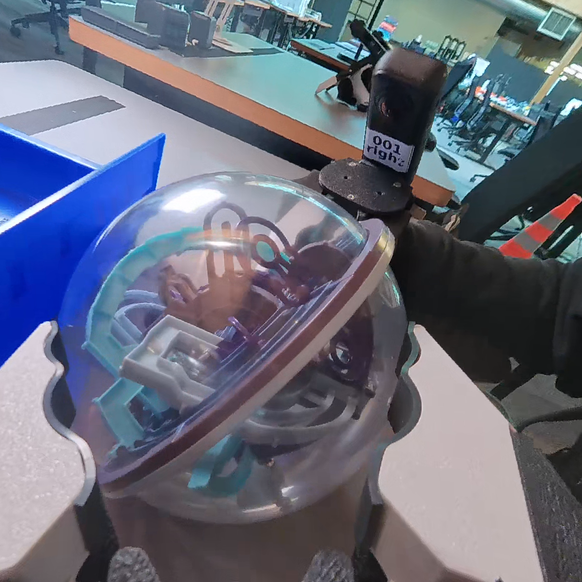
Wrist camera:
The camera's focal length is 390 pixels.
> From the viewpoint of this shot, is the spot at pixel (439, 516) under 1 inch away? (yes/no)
no
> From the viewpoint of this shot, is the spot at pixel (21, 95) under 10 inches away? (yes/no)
no
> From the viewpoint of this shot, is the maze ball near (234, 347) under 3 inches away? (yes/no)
no
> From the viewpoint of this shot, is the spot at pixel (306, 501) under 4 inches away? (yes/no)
no
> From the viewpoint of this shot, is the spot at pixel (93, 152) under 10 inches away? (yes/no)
no
